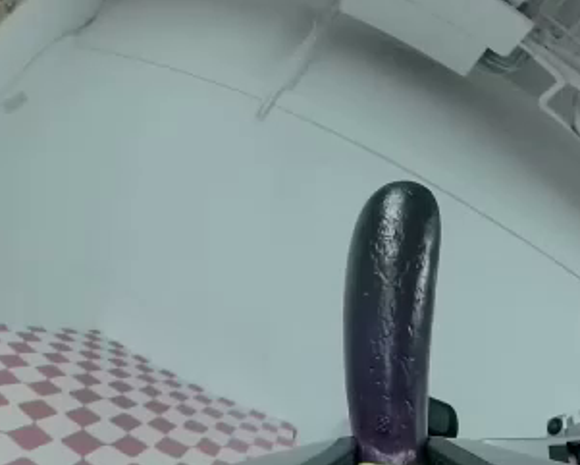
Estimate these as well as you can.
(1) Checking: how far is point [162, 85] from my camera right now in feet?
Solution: About 5.6 feet.
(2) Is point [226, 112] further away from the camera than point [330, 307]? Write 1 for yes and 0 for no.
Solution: 1
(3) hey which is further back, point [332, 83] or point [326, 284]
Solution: Point [332, 83].
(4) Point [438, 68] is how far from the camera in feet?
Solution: About 5.6 feet.
